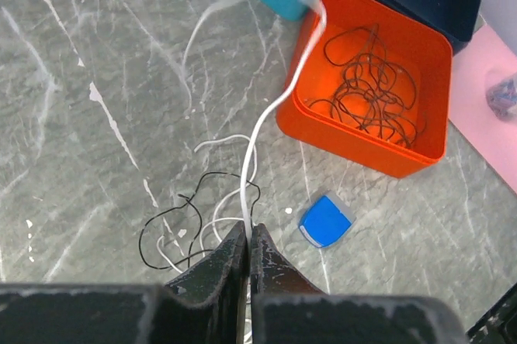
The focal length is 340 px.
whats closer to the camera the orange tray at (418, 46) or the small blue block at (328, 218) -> the small blue block
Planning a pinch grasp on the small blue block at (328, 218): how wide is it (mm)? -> 55 mm
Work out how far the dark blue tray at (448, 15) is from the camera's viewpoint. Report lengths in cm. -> 51.6 cm
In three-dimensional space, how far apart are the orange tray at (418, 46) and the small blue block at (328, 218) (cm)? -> 27.6 cm
